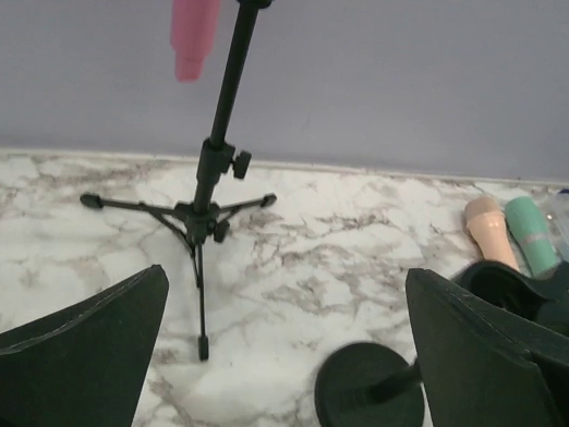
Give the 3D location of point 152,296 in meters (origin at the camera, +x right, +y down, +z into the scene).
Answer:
(-0.042, 0.026, 0.137)

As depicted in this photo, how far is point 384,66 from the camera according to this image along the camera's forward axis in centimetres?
44.9

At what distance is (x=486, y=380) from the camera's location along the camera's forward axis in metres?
0.082

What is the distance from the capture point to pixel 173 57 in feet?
1.304

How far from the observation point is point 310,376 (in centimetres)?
39.9

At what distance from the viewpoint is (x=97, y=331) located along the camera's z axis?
10.1 centimetres

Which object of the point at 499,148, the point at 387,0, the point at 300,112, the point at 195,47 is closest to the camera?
the point at 195,47

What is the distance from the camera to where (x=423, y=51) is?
1.439ft

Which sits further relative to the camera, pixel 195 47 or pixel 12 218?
pixel 12 218

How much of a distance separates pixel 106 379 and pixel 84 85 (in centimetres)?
37.0

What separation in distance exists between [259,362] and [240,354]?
0.064 ft

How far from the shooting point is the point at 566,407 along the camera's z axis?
0.057 meters

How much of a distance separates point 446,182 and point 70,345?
60.2 cm

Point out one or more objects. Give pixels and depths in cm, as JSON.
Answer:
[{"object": "microphone", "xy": [197, 14], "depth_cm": 30.4}, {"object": "stand", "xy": [215, 169], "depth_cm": 32.4}]

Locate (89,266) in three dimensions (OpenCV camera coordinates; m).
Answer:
(-0.178, 0.049, 0.399)

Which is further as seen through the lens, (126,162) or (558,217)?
(558,217)

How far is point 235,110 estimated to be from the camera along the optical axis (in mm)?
465

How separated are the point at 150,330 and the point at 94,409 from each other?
0.038 metres
